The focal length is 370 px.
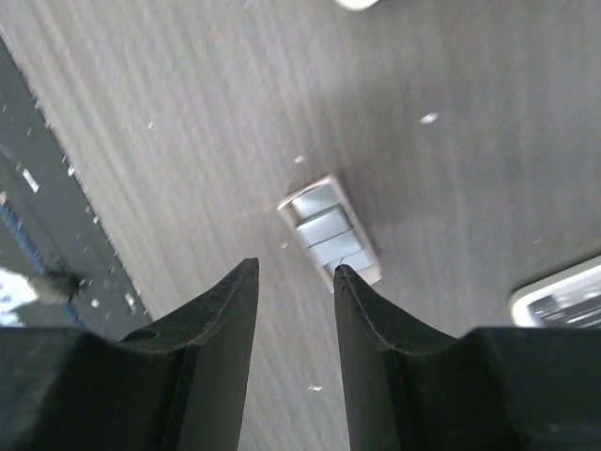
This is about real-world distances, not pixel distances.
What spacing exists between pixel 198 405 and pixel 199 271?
16.5cm

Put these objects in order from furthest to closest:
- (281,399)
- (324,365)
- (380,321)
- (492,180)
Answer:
1. (281,399)
2. (324,365)
3. (492,180)
4. (380,321)

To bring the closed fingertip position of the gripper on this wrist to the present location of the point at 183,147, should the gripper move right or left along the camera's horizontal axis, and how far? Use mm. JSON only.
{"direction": "left", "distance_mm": 58}

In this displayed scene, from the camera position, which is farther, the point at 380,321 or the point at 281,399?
the point at 281,399

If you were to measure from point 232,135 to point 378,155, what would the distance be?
72 millimetres

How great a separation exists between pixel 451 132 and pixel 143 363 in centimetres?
15.7

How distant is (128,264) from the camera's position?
0.230 meters

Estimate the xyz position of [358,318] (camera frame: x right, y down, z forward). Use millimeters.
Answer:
(13, 22, 87)

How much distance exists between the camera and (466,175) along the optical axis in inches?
6.68

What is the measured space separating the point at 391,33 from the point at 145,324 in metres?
0.229

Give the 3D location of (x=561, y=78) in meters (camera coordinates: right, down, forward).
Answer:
(0.104, -0.059, 0.146)

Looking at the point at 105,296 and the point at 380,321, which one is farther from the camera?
the point at 105,296

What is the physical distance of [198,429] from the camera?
69 millimetres

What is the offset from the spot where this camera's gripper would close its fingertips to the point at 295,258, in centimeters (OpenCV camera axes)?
(-0.1, 0.1, 5.7)

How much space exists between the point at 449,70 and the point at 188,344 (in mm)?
146

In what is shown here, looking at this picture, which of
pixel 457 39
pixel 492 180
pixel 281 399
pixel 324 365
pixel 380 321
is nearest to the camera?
pixel 380 321

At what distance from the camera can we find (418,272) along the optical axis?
0.645 feet

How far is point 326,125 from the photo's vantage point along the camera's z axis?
0.171 metres

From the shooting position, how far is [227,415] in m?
0.087

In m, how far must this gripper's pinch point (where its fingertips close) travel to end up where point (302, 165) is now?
0.057

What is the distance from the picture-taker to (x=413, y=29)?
0.485 feet

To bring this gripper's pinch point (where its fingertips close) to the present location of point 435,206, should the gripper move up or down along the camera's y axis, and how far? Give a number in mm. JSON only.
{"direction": "up", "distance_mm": 27}

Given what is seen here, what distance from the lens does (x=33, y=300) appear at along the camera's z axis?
255 mm

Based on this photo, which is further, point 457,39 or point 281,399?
point 281,399

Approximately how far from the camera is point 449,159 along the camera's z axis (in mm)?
168

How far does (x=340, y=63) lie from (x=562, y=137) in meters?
0.100

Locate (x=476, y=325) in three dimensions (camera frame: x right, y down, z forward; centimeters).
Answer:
(9.8, 5.6, 20.4)
